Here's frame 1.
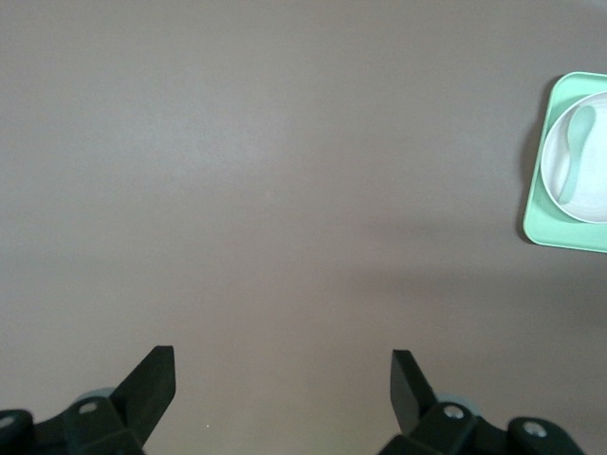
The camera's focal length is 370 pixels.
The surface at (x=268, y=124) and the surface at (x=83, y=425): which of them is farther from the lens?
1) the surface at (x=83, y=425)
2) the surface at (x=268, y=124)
2
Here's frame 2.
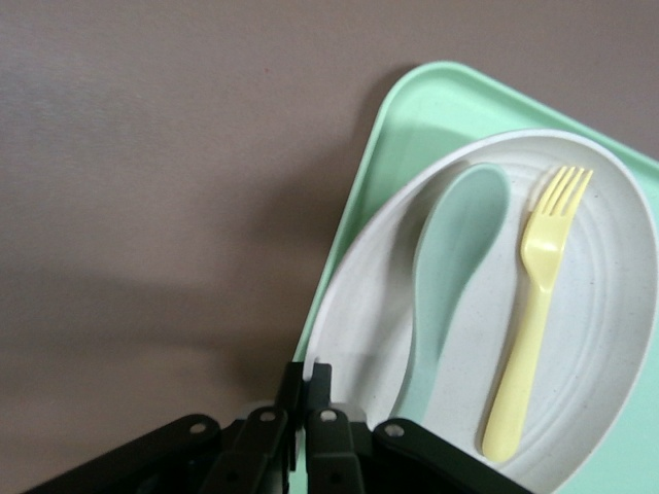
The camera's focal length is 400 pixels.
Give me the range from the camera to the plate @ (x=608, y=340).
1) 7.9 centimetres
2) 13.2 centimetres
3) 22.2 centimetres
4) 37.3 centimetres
3
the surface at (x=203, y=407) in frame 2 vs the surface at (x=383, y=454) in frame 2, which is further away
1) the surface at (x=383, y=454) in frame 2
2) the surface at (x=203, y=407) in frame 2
2
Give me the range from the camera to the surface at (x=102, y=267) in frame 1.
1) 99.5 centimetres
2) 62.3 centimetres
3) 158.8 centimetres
2
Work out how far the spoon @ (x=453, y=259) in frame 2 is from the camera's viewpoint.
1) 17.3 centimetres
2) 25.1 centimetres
1
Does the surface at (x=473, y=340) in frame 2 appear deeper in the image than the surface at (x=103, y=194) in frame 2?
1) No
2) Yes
2
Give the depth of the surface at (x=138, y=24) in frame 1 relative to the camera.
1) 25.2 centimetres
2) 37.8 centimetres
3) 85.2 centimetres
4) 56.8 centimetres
4
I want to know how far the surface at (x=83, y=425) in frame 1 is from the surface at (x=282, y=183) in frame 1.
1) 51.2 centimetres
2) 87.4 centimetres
1
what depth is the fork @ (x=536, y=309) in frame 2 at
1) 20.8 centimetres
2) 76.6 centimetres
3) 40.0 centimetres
1
